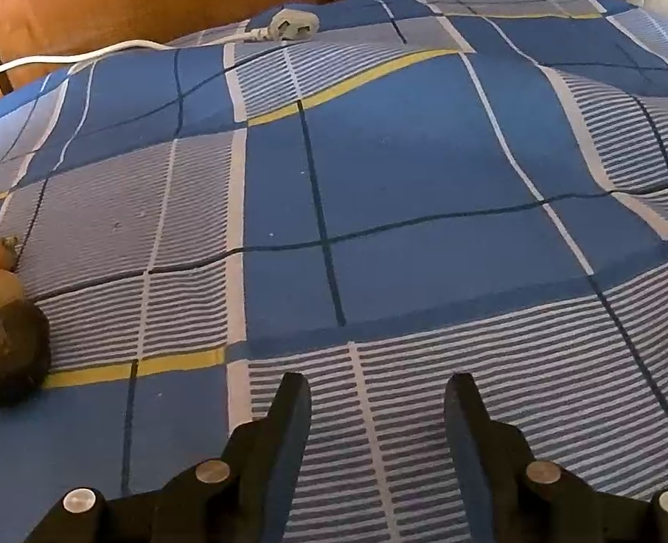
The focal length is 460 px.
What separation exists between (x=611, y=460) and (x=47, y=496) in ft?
0.579

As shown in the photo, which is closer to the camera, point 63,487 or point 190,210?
point 63,487

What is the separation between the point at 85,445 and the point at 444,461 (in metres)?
0.115

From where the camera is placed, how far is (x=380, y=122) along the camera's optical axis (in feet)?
0.729

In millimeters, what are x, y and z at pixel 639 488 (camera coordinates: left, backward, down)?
(-83, -95, 61)

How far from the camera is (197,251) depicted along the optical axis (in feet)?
0.606

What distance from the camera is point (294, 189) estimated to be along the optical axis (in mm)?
202

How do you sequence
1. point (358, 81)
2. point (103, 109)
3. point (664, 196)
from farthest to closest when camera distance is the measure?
point (103, 109), point (358, 81), point (664, 196)

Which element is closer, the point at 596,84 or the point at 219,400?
the point at 219,400

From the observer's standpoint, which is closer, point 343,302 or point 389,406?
point 389,406

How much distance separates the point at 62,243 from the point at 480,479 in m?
0.217

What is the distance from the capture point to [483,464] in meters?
0.078

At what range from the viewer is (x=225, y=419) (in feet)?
0.431

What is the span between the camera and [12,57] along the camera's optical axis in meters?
0.371

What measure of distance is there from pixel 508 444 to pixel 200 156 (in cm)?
20.9

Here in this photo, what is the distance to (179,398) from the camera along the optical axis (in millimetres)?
138

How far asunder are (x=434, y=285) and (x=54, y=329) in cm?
15.6

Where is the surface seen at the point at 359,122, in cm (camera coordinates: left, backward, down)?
(-1.2, -22.6, -7.7)

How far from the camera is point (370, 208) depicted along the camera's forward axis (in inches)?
7.39

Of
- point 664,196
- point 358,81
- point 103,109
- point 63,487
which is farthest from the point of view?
point 103,109

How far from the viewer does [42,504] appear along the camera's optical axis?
0.374 ft

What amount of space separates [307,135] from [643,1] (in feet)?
1.601

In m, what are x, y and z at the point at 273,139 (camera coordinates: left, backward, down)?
(0.032, -0.232, -0.069)
